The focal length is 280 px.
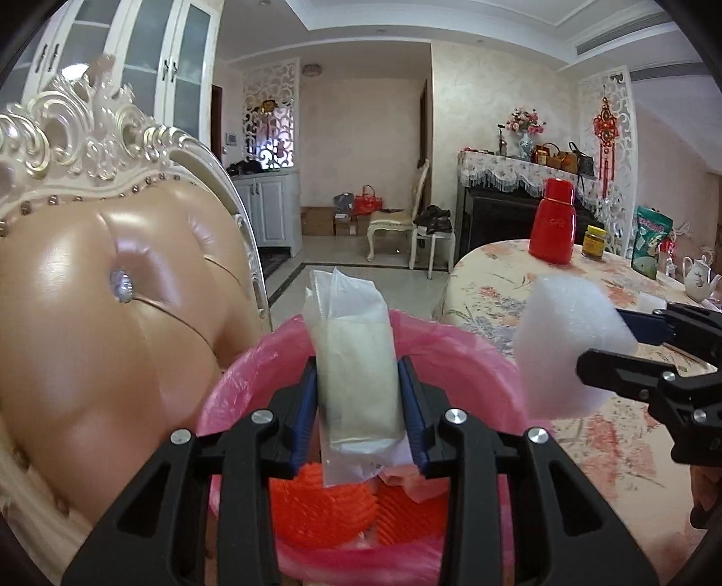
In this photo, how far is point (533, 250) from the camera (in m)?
0.668

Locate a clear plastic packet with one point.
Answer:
(352,361)

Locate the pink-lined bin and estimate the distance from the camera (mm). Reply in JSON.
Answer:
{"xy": [451, 361], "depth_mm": 236}

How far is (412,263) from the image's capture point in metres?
2.712

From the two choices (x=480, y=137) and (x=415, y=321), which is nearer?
(x=415, y=321)

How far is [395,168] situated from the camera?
3.672m

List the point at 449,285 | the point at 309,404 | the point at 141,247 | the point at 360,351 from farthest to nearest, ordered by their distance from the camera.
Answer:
1. the point at 449,285
2. the point at 141,247
3. the point at 360,351
4. the point at 309,404

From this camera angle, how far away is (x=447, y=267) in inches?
107.26

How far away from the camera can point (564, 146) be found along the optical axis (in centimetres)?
208.1

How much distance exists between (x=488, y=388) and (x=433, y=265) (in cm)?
265.2

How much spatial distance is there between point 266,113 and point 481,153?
245.2 centimetres

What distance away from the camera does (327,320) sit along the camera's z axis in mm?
119

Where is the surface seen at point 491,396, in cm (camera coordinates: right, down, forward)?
(10.6, 8.0, 19.8)

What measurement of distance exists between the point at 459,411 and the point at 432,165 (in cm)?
282.5

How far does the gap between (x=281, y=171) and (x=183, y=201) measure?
9.632 ft

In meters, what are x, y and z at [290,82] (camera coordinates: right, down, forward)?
(-0.812, -2.518, 2.467)

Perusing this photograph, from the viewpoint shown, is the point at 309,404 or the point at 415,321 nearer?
the point at 309,404

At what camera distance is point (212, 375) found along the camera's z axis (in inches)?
8.10

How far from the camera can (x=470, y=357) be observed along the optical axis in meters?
0.221
